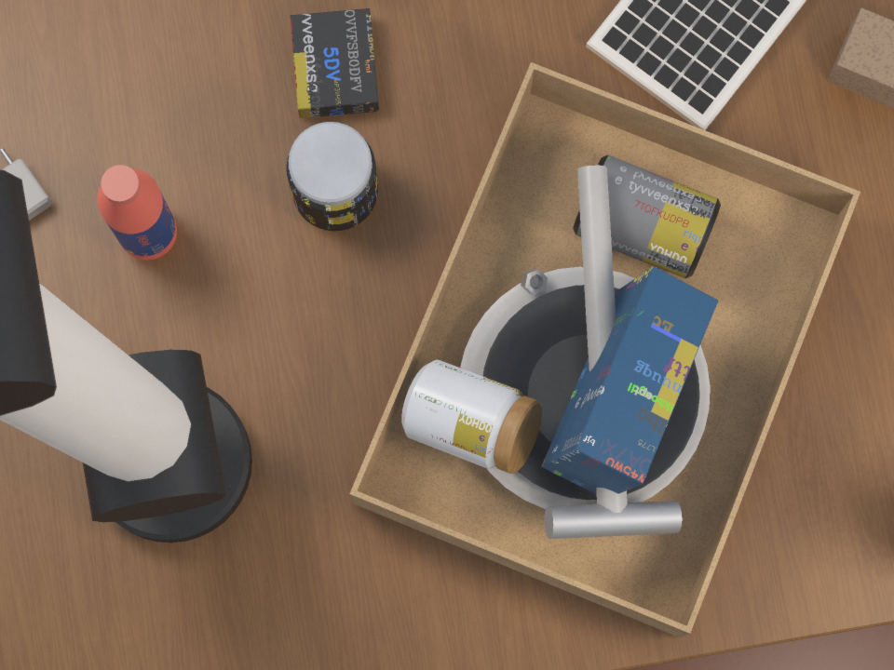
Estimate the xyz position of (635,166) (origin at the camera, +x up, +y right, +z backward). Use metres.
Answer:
(0.145, 0.161, -1.839)

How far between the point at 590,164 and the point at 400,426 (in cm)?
28.7

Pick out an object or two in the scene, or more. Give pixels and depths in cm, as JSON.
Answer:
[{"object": "jar", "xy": [471, 417], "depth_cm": 175.2}, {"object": "can", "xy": [656, 218], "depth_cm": 180.7}]

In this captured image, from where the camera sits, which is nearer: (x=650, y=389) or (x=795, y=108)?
(x=650, y=389)

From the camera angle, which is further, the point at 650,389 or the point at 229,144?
the point at 229,144

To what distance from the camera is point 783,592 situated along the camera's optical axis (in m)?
1.826

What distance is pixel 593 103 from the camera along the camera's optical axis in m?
1.858

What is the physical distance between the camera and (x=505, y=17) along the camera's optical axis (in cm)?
191.9

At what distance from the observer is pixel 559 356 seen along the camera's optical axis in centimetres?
185.1

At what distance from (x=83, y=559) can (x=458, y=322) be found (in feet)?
1.247

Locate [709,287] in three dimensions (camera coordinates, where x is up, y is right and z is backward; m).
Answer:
(0.042, 0.228, -1.871)

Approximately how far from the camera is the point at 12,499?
6.030 feet

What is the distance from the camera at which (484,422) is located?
1.748m

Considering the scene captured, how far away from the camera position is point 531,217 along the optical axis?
1.882m

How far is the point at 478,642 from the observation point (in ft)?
5.961

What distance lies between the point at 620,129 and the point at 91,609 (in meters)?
0.620

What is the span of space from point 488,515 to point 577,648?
135 mm
